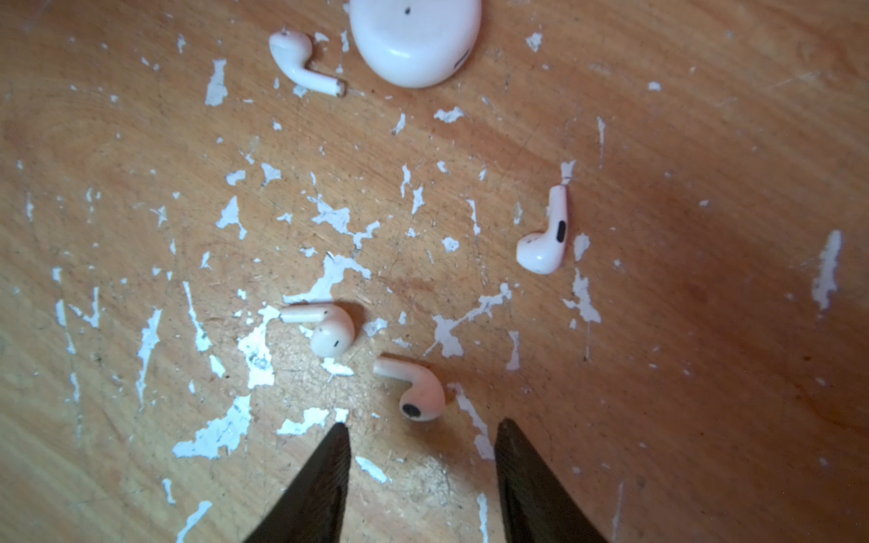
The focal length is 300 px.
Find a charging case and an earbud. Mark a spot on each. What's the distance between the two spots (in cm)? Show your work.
Charging case: at (414, 38), depth ≈ 10.8 cm
Earbud: at (538, 247), depth ≈ 11.0 cm
Gap in the image plane ≈ 8.2 cm
Depth gap = 11.0 − 10.8 = 0.2 cm
Total distance = √(gap in the image plane² + depth gap²) = √(8.2² + 0.2²) = 8.2 cm
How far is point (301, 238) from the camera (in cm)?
12.8
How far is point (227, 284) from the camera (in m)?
0.129
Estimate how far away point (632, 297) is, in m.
0.119
